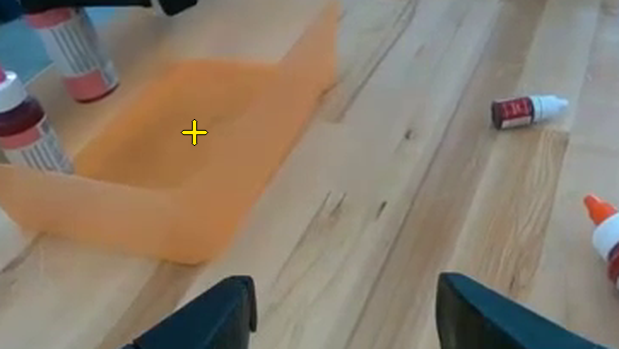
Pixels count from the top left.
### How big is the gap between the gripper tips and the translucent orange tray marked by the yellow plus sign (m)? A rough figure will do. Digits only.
0.35

